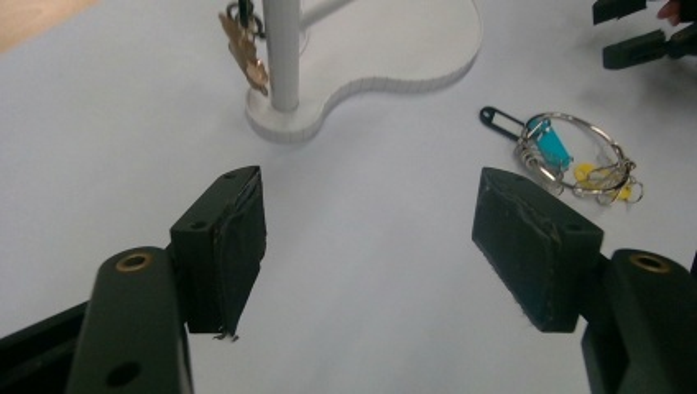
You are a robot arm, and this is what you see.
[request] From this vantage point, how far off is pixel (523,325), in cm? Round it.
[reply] approx. 24cm
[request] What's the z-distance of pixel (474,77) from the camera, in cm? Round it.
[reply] approx. 32cm
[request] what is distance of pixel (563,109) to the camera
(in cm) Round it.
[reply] approx. 32cm
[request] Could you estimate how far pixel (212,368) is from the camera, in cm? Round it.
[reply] approx. 21cm
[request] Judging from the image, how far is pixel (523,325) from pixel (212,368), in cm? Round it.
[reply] approx. 20cm
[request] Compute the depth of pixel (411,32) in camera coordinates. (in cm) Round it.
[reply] approx. 31cm
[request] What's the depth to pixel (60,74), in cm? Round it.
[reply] approx. 26cm
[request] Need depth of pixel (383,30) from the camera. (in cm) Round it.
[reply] approx. 31cm
